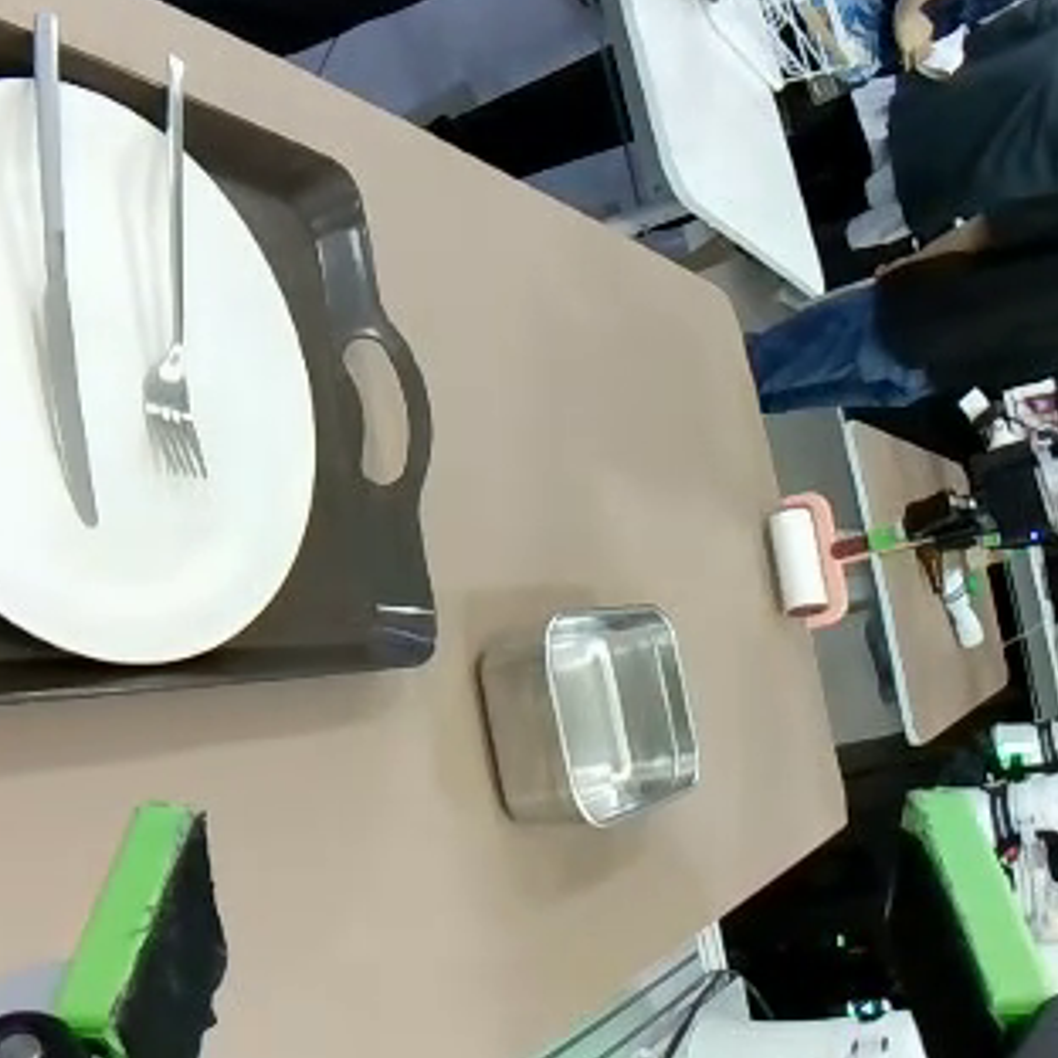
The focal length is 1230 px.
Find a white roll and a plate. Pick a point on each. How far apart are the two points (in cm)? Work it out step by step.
White roll: pixel (795, 544), depth ~ 120.8 cm
Plate: pixel (184, 561), depth ~ 50.9 cm
Difference in the image plane ~ 40.7 cm
Depth difference = 120.8 - 50.9 = 69.9 cm
Total distance = sqrt(difference in the image plane**2 + depth difference**2) = sqrt(40.7**2 + 69.9**2) = 80.9 cm
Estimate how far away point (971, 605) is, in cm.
278.7
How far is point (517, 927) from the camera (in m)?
0.676
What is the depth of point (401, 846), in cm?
61.3
